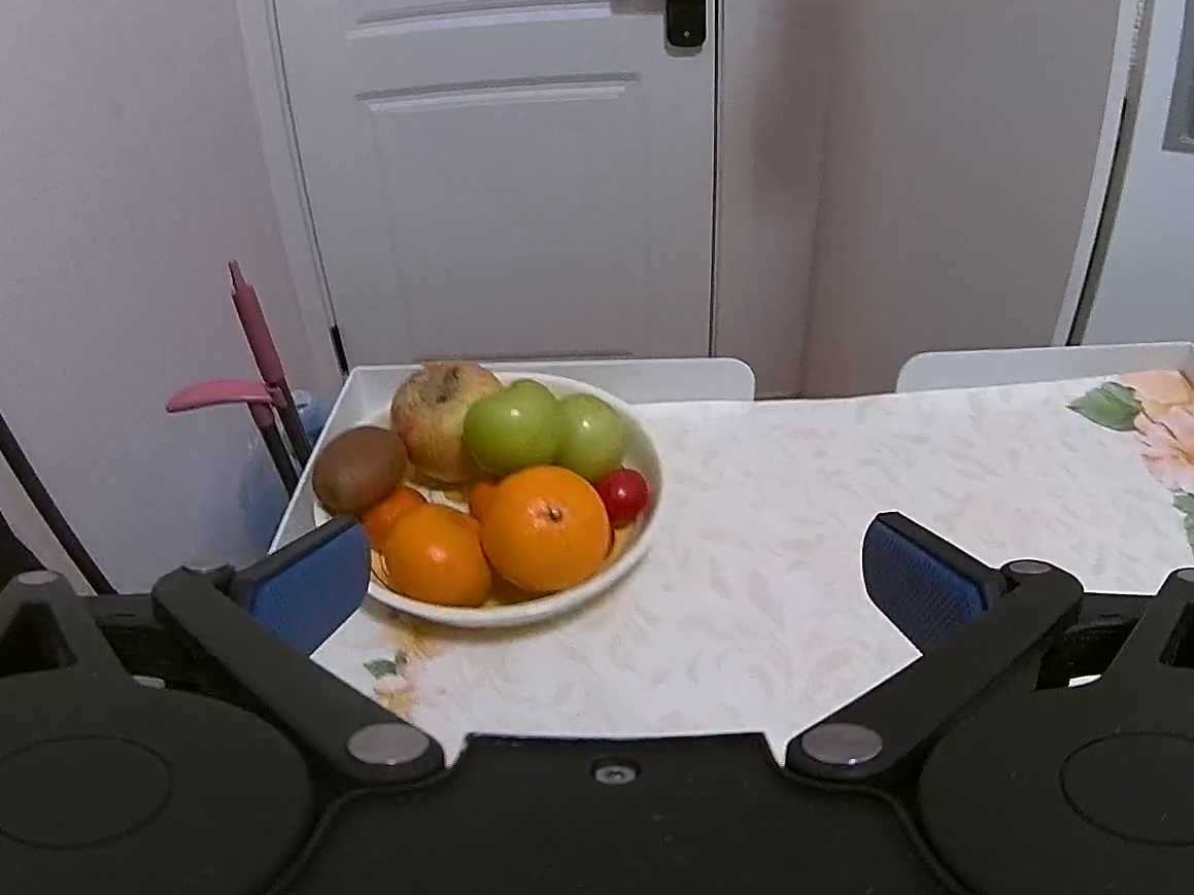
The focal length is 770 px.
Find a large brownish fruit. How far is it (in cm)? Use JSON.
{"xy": [434, 399], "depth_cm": 44.7}
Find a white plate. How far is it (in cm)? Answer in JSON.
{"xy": [628, 552], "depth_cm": 37.7}
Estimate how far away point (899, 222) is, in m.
0.976
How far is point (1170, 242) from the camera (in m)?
0.547
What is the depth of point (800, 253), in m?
1.446
